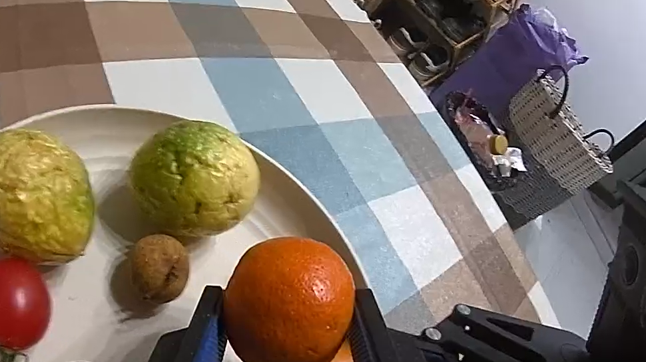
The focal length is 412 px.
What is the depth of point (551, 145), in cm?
89.1
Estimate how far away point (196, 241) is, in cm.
18.1
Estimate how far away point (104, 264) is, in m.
0.153
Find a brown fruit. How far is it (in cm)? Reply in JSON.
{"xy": [158, 268], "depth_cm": 14.1}
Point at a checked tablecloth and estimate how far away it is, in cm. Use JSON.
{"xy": [32, 9], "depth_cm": 20.5}
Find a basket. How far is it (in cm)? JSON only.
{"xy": [551, 155], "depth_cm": 90.4}
